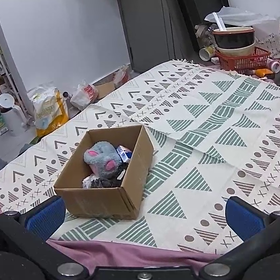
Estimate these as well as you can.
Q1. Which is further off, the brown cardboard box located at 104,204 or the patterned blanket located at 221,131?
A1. the patterned blanket

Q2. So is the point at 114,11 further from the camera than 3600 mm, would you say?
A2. no

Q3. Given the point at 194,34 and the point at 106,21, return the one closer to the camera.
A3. the point at 194,34

